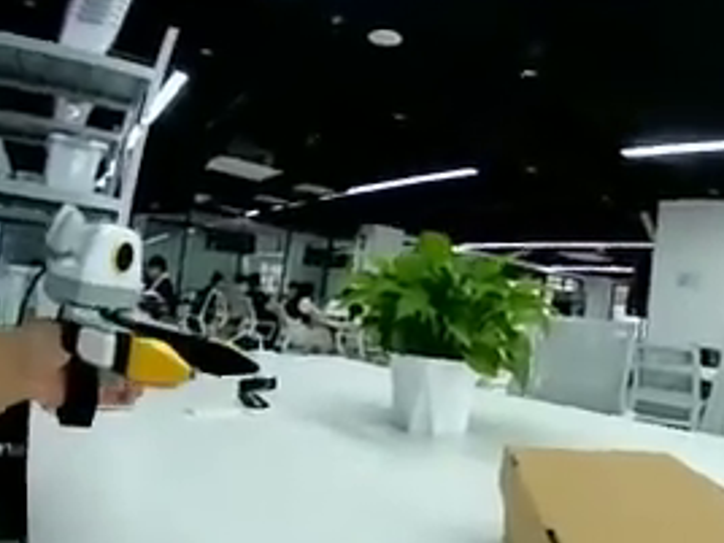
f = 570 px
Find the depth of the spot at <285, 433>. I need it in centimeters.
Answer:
roughly 83.5 cm
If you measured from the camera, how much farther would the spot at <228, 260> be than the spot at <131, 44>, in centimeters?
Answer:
roughly 217.1 cm
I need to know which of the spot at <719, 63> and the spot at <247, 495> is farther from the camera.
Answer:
the spot at <719, 63>
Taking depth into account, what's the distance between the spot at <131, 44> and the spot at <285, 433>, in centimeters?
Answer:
roughly 419.0 cm
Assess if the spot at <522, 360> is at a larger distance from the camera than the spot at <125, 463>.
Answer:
yep
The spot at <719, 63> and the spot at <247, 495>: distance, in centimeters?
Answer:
roughly 344.4 cm
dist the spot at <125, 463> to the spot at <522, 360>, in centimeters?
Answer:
roughly 63.8 cm
